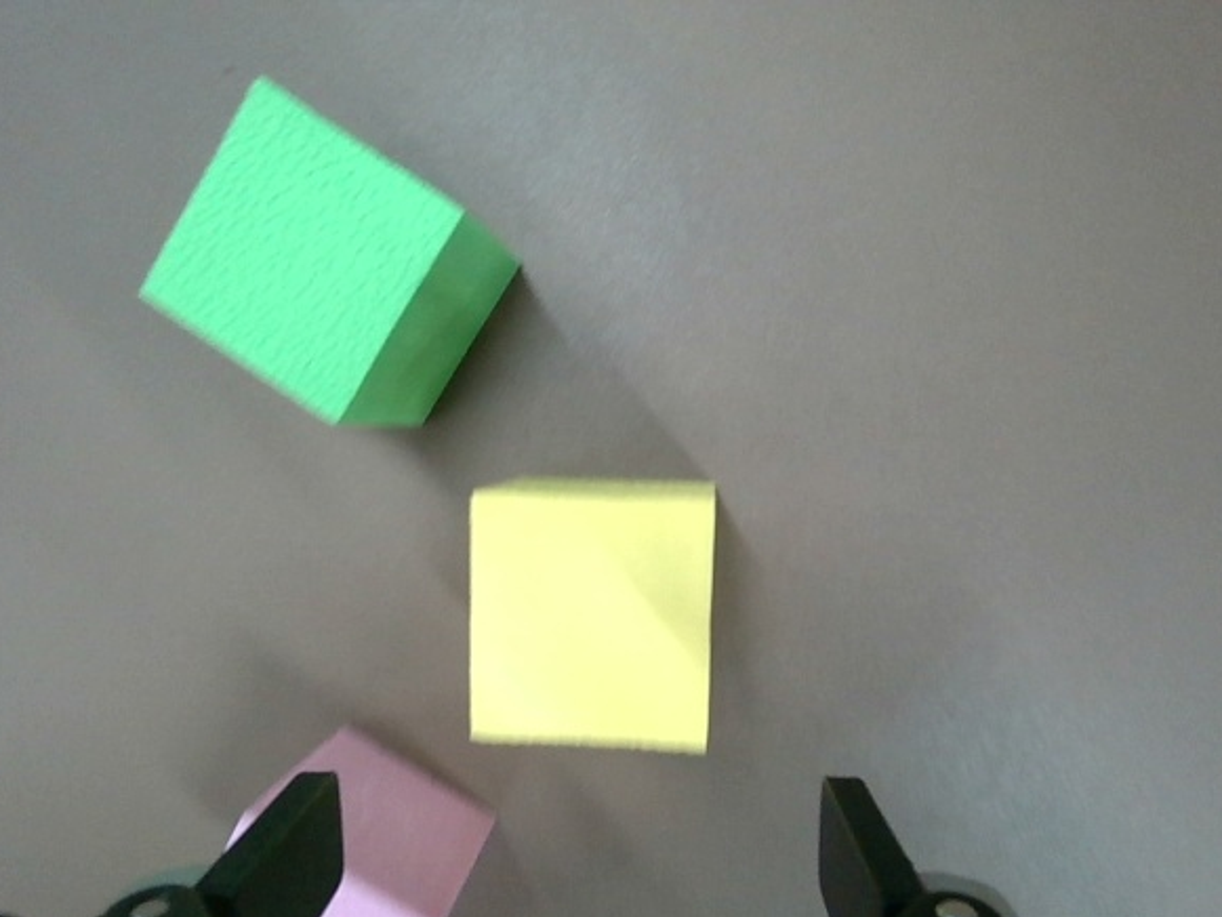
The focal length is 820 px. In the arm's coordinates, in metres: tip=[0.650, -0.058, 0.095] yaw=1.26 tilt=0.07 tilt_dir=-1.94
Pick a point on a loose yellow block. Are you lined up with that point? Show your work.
Loose yellow block: pixel (594, 615)
Where the gripper would land: (601, 749)
Gap right in the picture ~ -0.001 m
Gap up in the picture ~ 0.034 m
Picture right, in the arm's axes = (cos(yaw), sin(yaw)) = (cos(1.26), sin(1.26)) = (0.306, 0.952)
Picture up, in the arm's axes = (-sin(yaw), cos(yaw)) = (-0.952, 0.306)
Move = gap right * picture right + gap up * picture up = -0.001 * (0.306, 0.952) + 0.034 * (-0.952, 0.306) = (-0.033, 0.009) m
New position = tip + move = (0.650, -0.058) + (-0.033, 0.009) = (0.617, -0.049) m
Length of the move = sqrt((-0.033)**2 + 0.009**2) = 0.034 m
Lined up (within 0.02 m)? 0.034 >= 0.02, so no
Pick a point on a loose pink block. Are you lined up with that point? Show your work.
Loose pink block: pixel (375, 871)
Where the gripper would land: (601, 749)
Gap right in the picture ~ -0.064 m
Gap up in the picture ~ -0.039 m
Picture right, in the arm's axes = (cos(yaw), sin(yaw)) = (cos(1.26), sin(1.26)) = (0.306, 0.952)
Picture up, in the arm's axes = (-sin(yaw), cos(yaw)) = (-0.952, 0.306)
Move = gap right * picture right + gap up * picture up = -0.064 * (0.306, 0.952) + (-0.039) * (-0.952, 0.306) = (0.018, -0.073) m
New position = tip + move = (0.650, -0.058) + (0.018, -0.073) = (0.668, -0.131) m
Length of the move = sqrt(0.018**2 + (-0.073)**2) = 0.075 m
Lined up (within 0.02 m)? 0.075 >= 0.02, so no
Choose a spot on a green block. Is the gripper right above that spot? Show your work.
Green block: pixel (320, 251)
Where the gripper would land: (601, 749)
Gap right in the picture ~ -0.064 m
Gap up in the picture ~ 0.123 m
Picture right, in the arm's axes = (cos(yaw), sin(yaw)) = (cos(1.26), sin(1.26)) = (0.306, 0.952)
Picture up, in the arm's axes = (-sin(yaw), cos(yaw)) = (-0.952, 0.306)
Move = gap right * picture right + gap up * picture up = -0.064 * (0.306, 0.952) + 0.123 * (-0.952, 0.306) = (-0.137, -0.023) m
New position = tip + move = (0.650, -0.058) + (-0.137, -0.023) = (0.513, -0.081) m
Length of the move = sqrt((-0.137)**2 + (-0.023)**2) = 0.139 m
Lined up (within 0.02 m)? 0.139 >= 0.02, so no
